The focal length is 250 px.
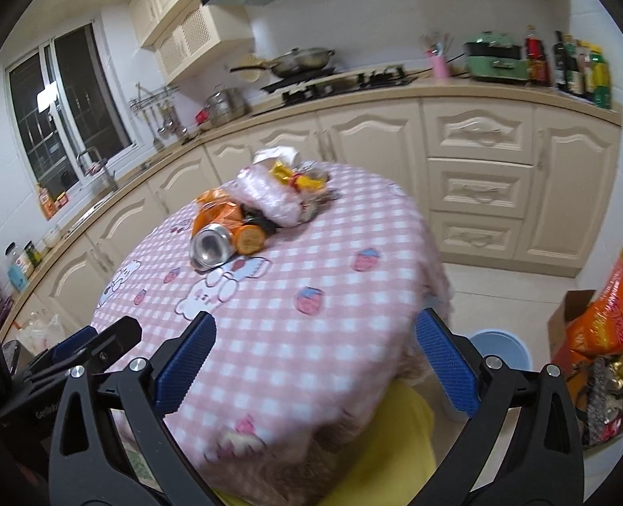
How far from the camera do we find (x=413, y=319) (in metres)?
0.19

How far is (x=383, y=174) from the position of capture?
2.981ft

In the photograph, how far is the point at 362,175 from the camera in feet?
1.23

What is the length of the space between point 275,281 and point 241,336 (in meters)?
0.07

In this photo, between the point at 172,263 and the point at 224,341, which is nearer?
the point at 224,341

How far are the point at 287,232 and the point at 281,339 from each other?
0.512 feet

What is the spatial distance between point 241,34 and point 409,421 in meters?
1.91

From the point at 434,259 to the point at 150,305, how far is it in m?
0.37

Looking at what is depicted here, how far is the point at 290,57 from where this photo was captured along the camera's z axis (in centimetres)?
91.2

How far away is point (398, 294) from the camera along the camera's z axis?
194 millimetres

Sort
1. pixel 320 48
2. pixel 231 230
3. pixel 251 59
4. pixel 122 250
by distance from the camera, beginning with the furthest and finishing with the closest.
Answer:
pixel 251 59 > pixel 122 250 > pixel 320 48 > pixel 231 230

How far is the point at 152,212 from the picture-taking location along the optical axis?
1.11 m

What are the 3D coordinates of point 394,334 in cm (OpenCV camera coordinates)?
(6.3, 6.3, 17.4)

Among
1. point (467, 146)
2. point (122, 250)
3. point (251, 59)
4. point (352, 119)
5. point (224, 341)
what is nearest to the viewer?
point (224, 341)

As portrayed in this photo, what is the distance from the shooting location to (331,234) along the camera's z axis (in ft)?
0.94

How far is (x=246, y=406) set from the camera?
0.15 meters

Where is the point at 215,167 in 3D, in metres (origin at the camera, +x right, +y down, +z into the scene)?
(-0.598, -0.521, 1.392)

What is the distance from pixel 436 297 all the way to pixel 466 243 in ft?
2.80

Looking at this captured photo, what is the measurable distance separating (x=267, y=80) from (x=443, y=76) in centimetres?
113.1

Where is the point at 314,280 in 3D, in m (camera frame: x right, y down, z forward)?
(0.003, 0.026, 0.236)

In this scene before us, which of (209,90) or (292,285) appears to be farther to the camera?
(209,90)

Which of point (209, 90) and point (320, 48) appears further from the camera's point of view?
point (209, 90)

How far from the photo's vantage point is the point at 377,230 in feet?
0.86
